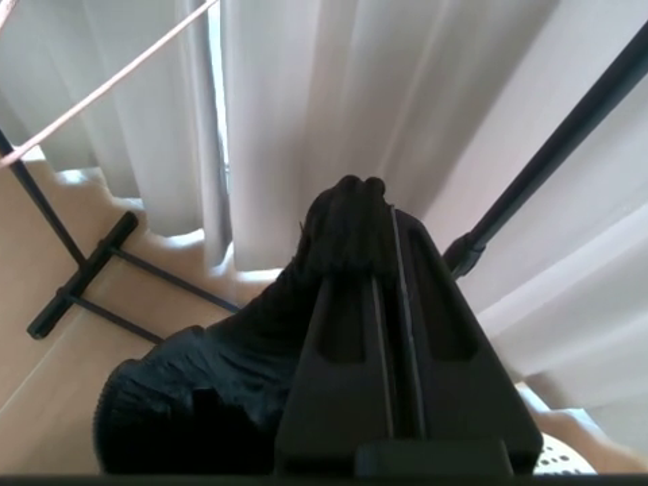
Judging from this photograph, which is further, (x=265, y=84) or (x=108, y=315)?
(x=108, y=315)

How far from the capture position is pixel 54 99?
1021mm

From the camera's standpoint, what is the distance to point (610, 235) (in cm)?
61.0

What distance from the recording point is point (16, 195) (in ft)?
4.351

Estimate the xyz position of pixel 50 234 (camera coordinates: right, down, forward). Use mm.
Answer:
(-776, -24, 1281)

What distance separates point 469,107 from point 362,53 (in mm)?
153

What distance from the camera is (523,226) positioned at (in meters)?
0.719

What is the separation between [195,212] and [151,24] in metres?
0.567

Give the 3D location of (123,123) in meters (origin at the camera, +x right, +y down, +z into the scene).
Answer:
(-0.397, -0.237, 0.890)

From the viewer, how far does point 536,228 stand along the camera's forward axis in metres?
0.695

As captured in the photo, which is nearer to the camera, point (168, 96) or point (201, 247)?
point (168, 96)

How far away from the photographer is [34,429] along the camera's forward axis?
1037 millimetres

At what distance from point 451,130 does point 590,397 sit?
0.887 meters

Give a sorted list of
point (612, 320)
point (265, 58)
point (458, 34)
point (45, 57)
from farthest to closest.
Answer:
point (45, 57)
point (612, 320)
point (265, 58)
point (458, 34)

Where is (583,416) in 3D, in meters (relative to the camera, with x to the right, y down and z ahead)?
(0.731, 0.489, 1.186)

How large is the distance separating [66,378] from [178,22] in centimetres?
89.6

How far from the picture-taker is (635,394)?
96.3 centimetres

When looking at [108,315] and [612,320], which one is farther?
[108,315]

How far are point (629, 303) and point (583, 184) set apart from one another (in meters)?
0.265

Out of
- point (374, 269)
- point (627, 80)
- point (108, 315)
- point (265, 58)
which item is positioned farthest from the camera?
point (108, 315)

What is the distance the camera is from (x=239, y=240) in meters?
1.094

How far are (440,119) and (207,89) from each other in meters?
0.374

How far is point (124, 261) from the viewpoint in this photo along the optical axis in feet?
4.172
